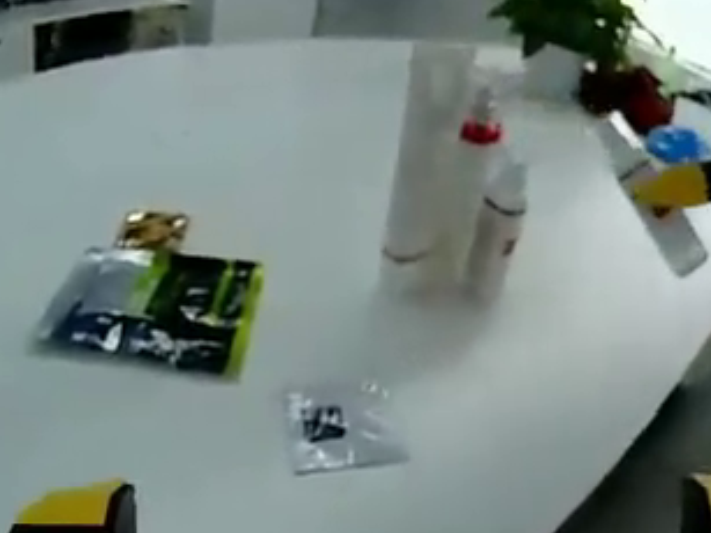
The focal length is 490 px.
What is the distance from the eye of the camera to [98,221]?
0.413 m

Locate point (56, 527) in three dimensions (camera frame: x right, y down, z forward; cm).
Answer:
(-6.2, 5.2, 7.6)

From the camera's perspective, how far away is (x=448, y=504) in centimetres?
23.5

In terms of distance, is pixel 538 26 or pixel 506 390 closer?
pixel 506 390

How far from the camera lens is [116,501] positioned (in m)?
0.091

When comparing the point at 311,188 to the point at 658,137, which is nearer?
the point at 311,188

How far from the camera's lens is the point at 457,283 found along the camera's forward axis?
393 mm

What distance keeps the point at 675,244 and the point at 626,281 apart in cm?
16.7

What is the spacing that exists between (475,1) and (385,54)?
6.038 feet

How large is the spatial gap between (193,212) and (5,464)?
28.6 centimetres

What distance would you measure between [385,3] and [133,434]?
331.5cm

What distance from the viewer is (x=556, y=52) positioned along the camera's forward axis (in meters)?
0.939

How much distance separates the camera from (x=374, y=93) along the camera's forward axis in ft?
2.717

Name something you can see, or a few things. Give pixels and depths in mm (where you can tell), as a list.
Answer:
- white table [26, 172]: 481 mm
- small white bottle [496, 223]: 341 mm
- slim white bottle [656, 214]: 276 mm
- clear packet [330, 427]
- tall white bottle [424, 154]: 310 mm
- gold packet [147, 232]: 404 mm

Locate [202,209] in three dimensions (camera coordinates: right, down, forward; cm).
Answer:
(-14.5, -5.4, 44.7)

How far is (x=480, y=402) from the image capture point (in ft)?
0.970

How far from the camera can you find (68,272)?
0.350 metres

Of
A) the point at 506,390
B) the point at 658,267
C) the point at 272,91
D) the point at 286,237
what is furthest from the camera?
the point at 272,91
